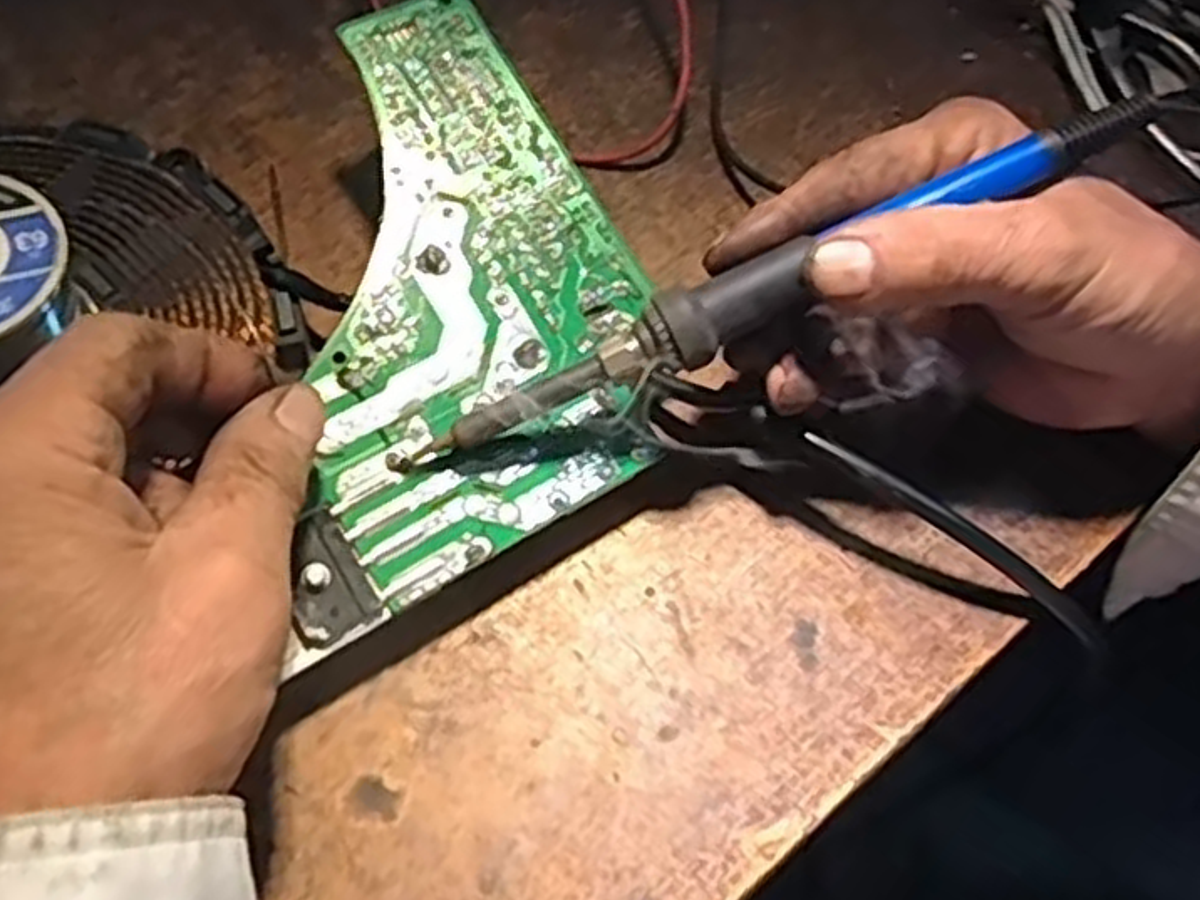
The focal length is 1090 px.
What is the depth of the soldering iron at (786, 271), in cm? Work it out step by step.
Edge pixels: (403, 472), (1148, 100)
Actual size across the line of sight ≈ 22.0 cm
Size in pixels = √((1148 − 403)² + (472 − 100)²) = 833 px
Distance from the camera = focal length × actual size / size in pixels = 1090 × 22.0 / 833 = 28.8 cm
